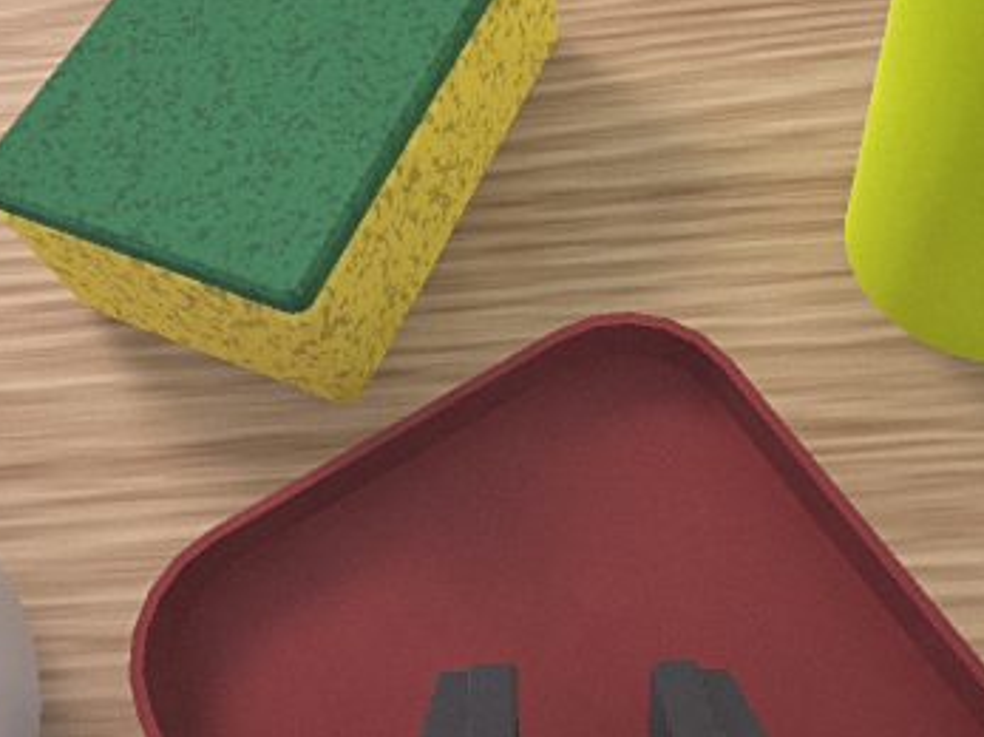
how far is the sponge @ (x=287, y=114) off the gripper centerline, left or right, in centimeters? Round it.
For the sponge @ (x=287, y=114): 5cm to the left.
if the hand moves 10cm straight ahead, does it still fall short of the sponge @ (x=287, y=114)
No
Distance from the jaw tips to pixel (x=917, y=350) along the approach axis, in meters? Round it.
Around 0.05m forward.
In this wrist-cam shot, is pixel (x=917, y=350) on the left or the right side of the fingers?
My answer: right.
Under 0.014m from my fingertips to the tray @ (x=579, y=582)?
No
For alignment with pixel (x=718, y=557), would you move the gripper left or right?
Should be right.
